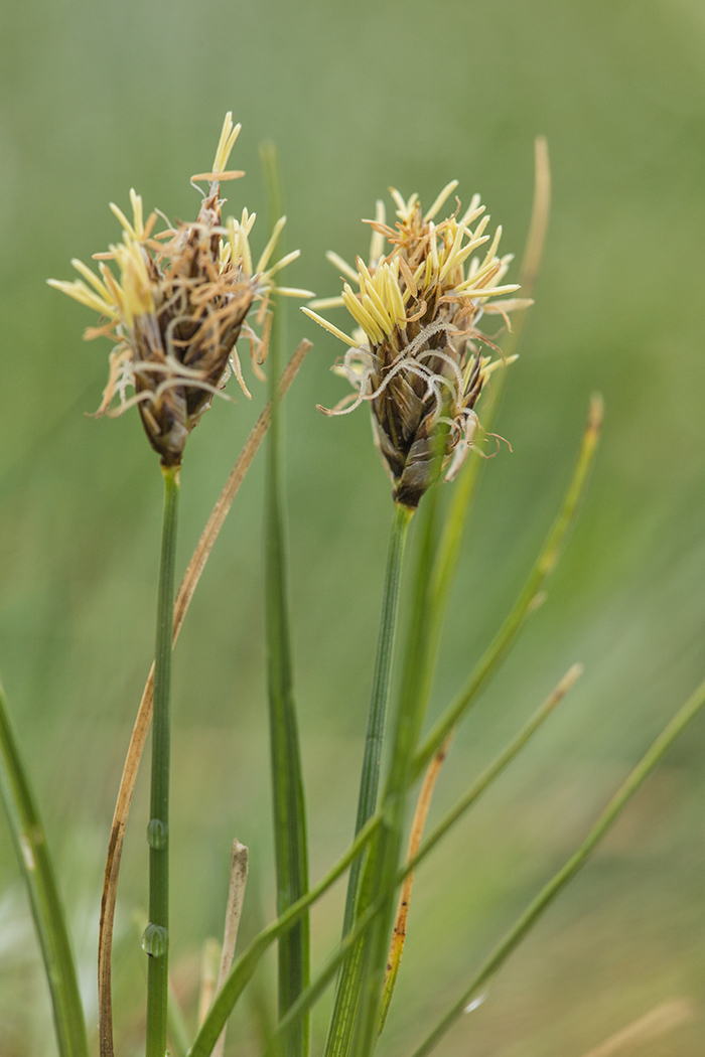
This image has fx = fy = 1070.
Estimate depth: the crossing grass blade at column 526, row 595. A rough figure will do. 5 centimetres.
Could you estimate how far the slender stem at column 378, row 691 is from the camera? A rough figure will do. 5 centimetres.
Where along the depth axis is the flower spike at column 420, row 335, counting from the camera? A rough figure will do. 5 centimetres.
